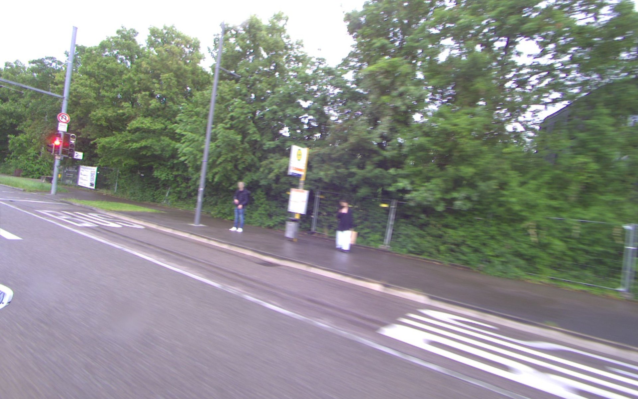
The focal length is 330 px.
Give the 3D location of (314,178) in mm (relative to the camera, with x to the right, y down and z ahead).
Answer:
(-283, -1315, 15013)

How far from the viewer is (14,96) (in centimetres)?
4129

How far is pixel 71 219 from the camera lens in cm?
1138

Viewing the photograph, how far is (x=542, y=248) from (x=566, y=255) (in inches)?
24.7

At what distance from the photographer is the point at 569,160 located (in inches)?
396

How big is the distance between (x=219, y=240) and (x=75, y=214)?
22.8ft

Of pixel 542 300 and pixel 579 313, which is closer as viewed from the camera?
pixel 579 313

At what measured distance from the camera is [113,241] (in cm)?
856

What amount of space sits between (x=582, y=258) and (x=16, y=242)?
46.5ft

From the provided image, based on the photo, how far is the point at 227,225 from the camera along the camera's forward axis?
15.2 m

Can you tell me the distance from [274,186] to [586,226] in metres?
11.7

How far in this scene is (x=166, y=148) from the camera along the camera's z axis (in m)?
20.6

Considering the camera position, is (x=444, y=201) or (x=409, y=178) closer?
(x=409, y=178)

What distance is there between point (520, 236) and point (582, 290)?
2063mm

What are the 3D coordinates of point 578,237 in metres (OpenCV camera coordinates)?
(7.61, 0.82, 9.67)

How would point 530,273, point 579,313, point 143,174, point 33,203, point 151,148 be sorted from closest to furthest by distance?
point 579,313 → point 530,273 → point 33,203 → point 151,148 → point 143,174

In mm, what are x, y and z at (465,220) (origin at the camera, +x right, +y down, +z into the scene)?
(5048, 404, 11418)

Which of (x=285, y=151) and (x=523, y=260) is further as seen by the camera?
(x=285, y=151)

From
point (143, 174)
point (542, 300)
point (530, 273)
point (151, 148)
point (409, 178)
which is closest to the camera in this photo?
point (542, 300)

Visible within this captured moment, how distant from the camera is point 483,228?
11.0 metres

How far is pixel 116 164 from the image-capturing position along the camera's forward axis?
67.7ft

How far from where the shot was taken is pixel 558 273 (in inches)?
396

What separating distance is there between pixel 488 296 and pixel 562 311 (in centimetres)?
138
